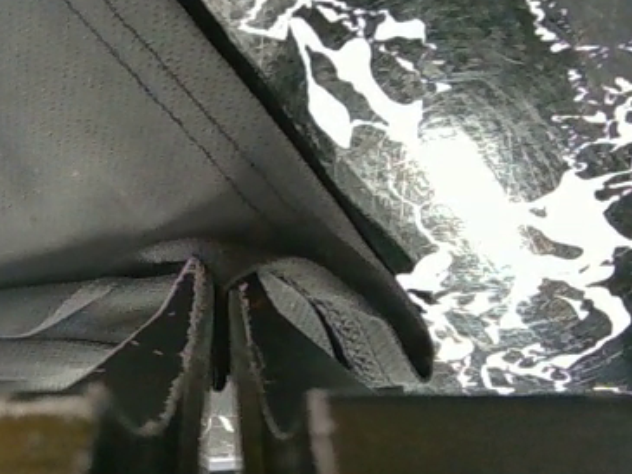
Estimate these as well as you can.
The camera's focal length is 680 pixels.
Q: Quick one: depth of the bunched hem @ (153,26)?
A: 4.5 in.
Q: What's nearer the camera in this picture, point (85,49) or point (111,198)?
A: Point (85,49).
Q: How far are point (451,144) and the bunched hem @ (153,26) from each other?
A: 2.3 in.
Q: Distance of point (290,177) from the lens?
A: 5.6 in.
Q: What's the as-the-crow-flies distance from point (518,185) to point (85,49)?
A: 3.4 in.
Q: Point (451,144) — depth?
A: 5.2 in.
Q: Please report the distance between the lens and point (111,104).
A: 5.1 in.
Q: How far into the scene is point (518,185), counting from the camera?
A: 5.4 in.
